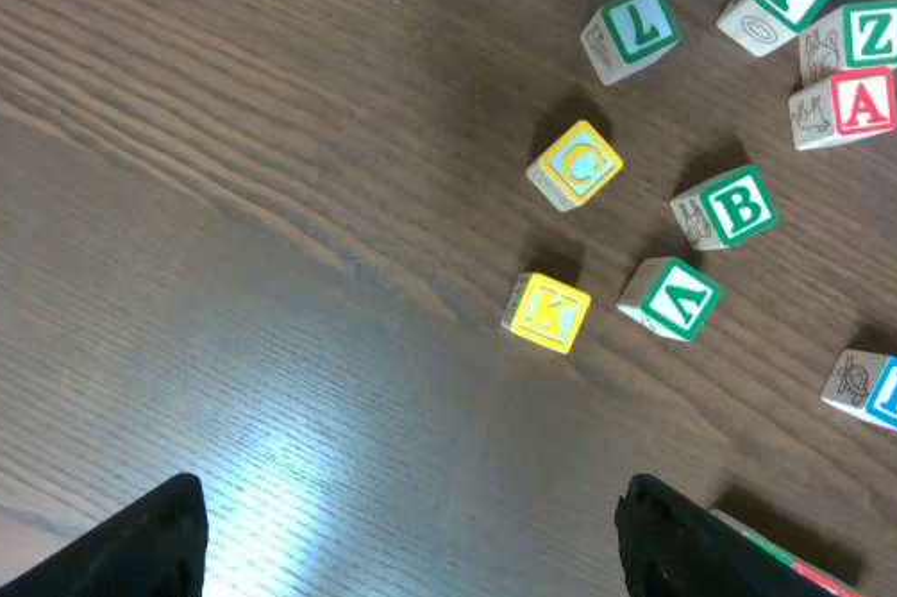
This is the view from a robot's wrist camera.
- From the camera's angle, does the wooden cube located at 722,211 head right if it's pushed away from the block located at 579,165?
- yes
- If the wooden cube located at 722,211 were pushed directly toward the centre of the photo, which way would it move in the image, left or right?
- left
